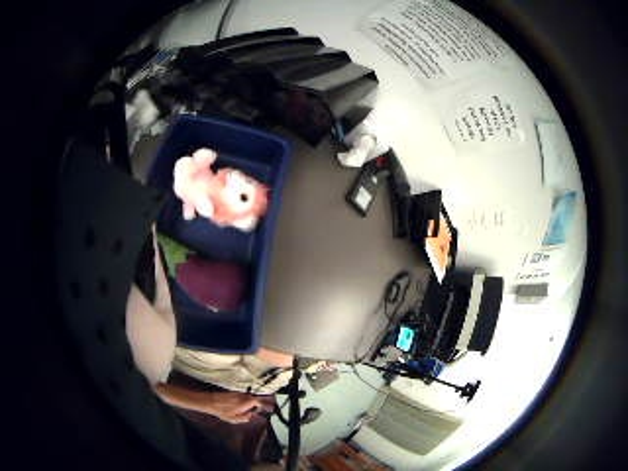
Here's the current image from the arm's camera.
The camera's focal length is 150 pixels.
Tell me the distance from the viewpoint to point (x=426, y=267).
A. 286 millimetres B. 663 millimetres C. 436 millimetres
B
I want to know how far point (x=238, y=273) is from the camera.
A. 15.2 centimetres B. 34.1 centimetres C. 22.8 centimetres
C
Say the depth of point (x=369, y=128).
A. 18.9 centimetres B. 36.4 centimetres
B
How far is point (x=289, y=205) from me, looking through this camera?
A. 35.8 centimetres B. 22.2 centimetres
A
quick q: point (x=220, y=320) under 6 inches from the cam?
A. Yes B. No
B
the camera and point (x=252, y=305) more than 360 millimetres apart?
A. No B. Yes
A
